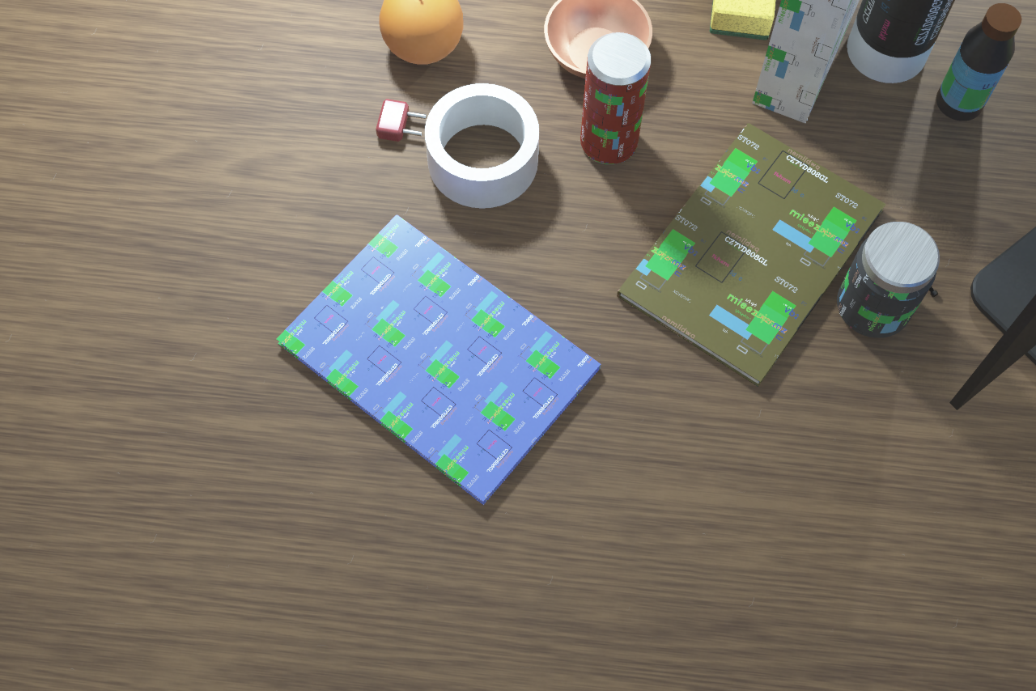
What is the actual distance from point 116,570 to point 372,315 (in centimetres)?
29.7

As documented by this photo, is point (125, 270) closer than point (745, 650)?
No

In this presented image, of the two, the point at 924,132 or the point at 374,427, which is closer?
the point at 374,427

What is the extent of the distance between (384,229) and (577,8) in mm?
292

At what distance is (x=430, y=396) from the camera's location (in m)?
1.163

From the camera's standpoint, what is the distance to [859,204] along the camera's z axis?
123.8cm

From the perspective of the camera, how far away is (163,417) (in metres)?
1.164

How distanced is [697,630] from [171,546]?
427 millimetres

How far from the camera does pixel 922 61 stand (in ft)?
4.221

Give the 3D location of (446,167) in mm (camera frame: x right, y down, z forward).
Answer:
(-62, -156, 1209)

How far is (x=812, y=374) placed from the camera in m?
1.184

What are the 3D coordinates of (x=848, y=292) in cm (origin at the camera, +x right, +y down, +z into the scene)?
(27.8, -4.5, 116.7)

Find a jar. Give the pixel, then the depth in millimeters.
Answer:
(888,279), 1108 millimeters

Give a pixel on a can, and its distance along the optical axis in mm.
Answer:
(614, 97), 1163 mm

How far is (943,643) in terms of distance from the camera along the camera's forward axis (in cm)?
109.2

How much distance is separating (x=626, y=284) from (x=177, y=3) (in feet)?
1.711

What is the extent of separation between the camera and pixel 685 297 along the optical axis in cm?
120.0

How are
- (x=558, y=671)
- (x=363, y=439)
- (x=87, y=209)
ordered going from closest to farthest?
(x=558, y=671) → (x=363, y=439) → (x=87, y=209)

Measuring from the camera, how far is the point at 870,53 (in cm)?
128.0
